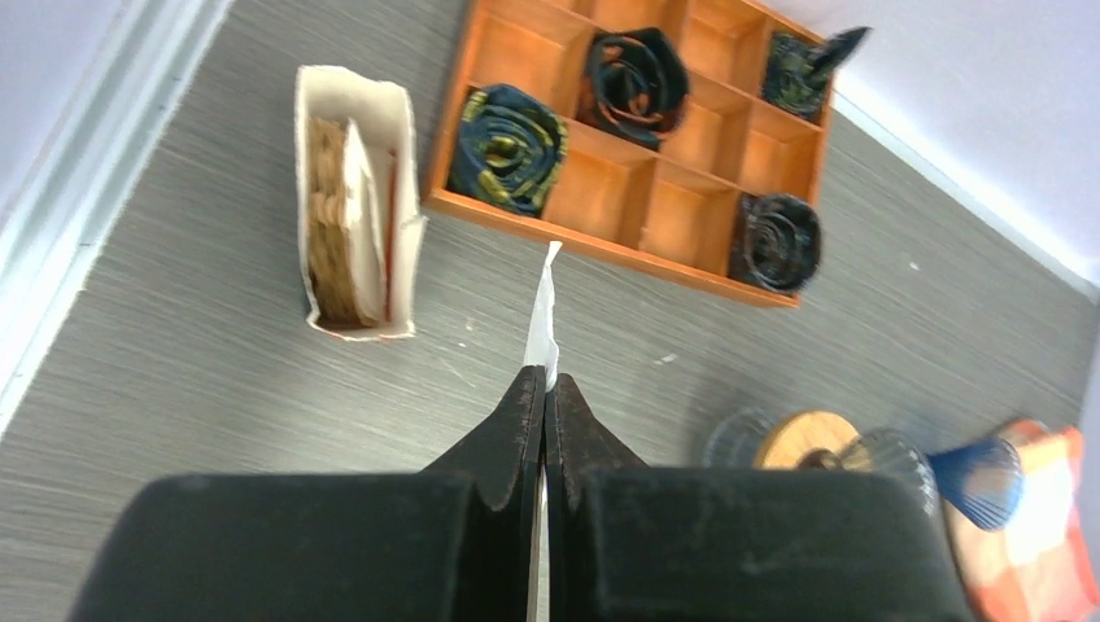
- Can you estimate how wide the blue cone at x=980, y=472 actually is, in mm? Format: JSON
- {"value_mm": 82}
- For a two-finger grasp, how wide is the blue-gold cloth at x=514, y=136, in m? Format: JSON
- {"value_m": 0.080}
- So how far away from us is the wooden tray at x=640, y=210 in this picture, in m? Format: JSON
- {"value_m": 0.468}
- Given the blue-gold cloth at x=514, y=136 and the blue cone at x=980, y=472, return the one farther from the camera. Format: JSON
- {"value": "blue cone"}
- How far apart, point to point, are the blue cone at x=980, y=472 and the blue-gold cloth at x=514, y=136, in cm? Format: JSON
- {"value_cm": 59.9}
